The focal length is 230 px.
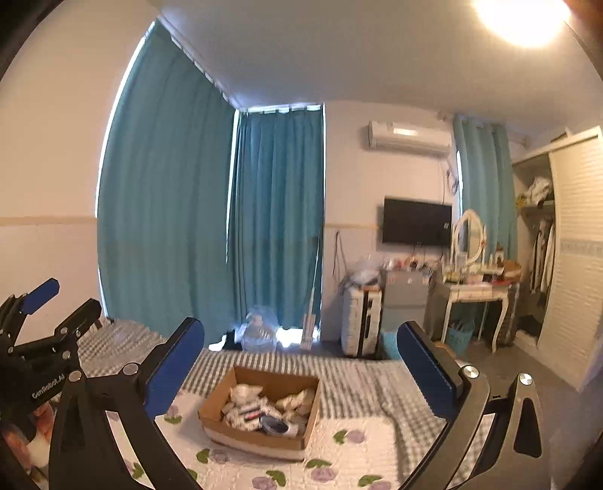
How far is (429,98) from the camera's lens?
170.0cm

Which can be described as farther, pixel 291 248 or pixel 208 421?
pixel 291 248

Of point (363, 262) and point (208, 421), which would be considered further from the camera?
point (363, 262)

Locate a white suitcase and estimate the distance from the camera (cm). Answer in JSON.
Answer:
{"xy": [361, 320], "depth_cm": 179.2}

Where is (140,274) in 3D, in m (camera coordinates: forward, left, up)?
(1.097, 0.925, -0.125)

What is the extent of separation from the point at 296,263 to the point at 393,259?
947 mm

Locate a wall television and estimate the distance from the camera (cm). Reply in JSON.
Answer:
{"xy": [416, 222], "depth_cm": 199.6}

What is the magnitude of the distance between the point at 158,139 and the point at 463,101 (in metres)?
2.719

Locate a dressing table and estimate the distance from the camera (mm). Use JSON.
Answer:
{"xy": [475, 294], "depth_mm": 1597}

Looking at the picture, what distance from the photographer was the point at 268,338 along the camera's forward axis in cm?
168.9

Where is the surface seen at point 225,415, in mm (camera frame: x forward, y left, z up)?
(420, 176, -375)

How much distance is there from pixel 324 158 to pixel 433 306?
5.914 feet

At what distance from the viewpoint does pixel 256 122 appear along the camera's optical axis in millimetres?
2268

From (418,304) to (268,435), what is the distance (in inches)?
69.22

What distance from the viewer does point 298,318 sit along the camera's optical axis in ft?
7.683

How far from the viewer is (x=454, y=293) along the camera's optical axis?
1.637m

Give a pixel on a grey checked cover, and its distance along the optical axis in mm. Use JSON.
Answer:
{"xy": [377, 384], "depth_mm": 584}

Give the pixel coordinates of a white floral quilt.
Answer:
(339, 452)

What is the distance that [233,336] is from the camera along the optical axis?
2.103 m

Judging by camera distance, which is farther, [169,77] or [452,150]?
[452,150]

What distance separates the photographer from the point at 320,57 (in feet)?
4.481

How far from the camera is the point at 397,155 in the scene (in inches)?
80.15

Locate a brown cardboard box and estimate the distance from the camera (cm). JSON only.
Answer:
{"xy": [260, 441], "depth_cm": 32.0}
